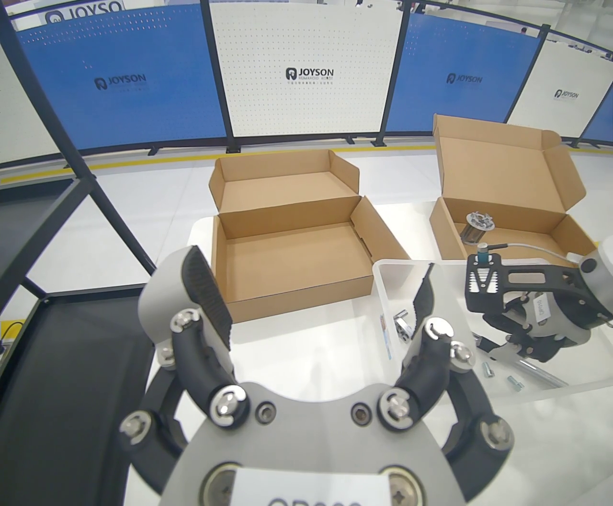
lens-to-spot at pixel (475,43) distance (feet): 5.6
Euclidean distance the spot at pixel (363,142) to the spot at pixel (248,373) (feet): 8.1
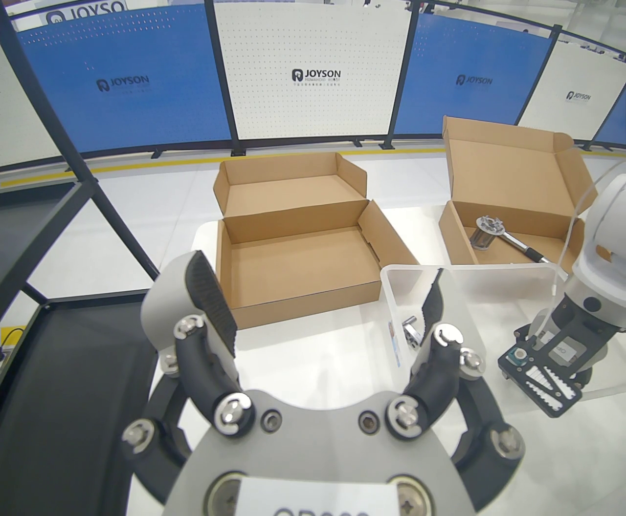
lens-to-spot at pixel (548,84) distance (feet): 6.5
Euclidean distance the spot at pixel (412,30) to the spot at pixel (113,424) (feet): 8.5
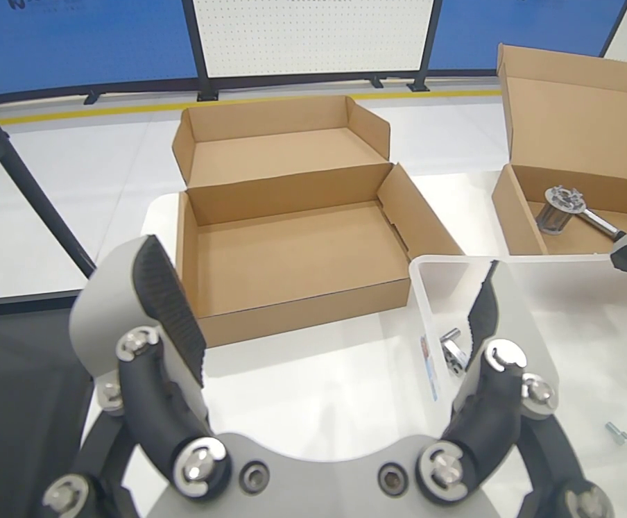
lens-to-spot at pixel (605,380) distance (feet): 1.2
Euclidean distance the spot at pixel (605,380) to the spot at pixel (321,344) (feet): 1.0
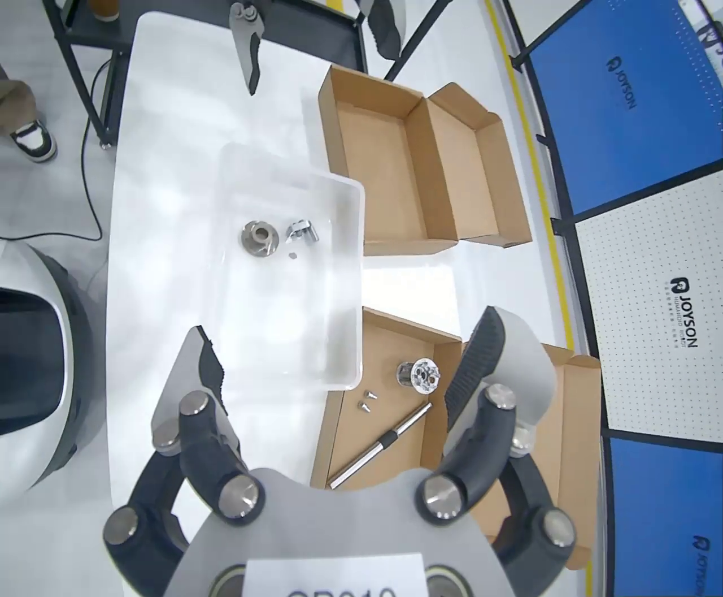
lens-to-spot at pixel (242,173) distance (feet): 1.3
Euclidean distance the spot at pixel (525,35) to the spot at pixel (77,194) (feet): 10.0
